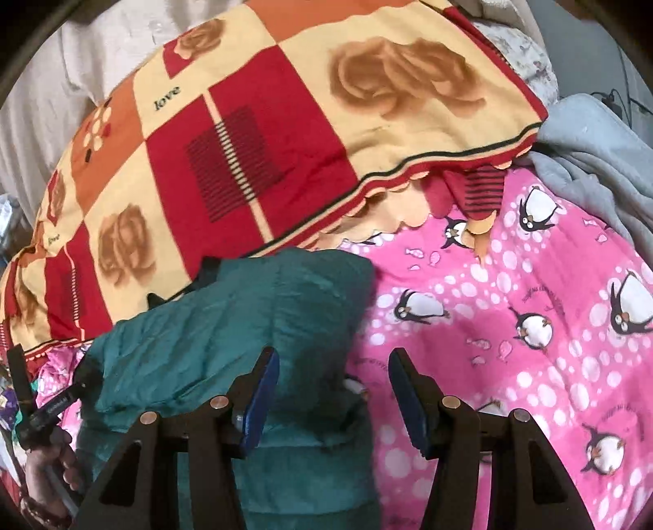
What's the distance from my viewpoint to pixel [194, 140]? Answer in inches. 11.0 inches.
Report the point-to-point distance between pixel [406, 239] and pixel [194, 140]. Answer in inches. 12.8 inches.
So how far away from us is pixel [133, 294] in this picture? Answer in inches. 13.9 inches.
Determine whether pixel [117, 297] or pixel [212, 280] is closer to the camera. Pixel [212, 280].
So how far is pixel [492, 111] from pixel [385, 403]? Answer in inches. 12.8 inches.
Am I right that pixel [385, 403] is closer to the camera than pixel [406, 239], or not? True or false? True.
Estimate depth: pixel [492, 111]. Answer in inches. 7.5 inches.
